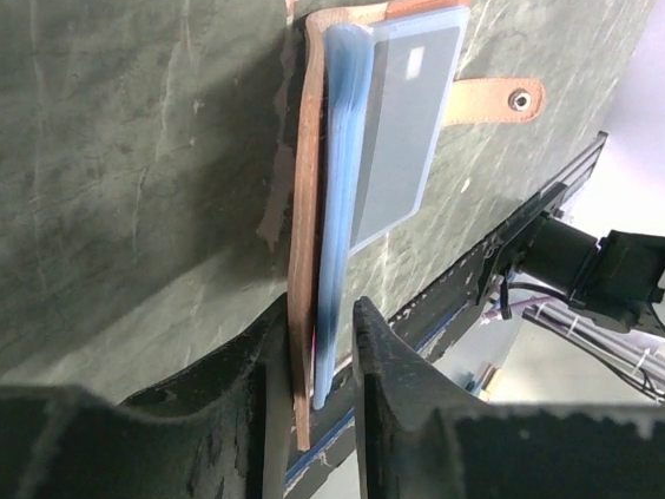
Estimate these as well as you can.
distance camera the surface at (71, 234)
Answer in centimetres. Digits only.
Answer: 12
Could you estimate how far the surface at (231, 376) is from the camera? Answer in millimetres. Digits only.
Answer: 86
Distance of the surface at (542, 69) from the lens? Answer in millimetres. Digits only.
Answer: 334
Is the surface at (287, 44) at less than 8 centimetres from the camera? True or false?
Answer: False
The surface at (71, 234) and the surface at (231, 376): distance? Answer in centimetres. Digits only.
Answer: 6
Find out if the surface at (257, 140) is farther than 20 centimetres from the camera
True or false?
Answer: False
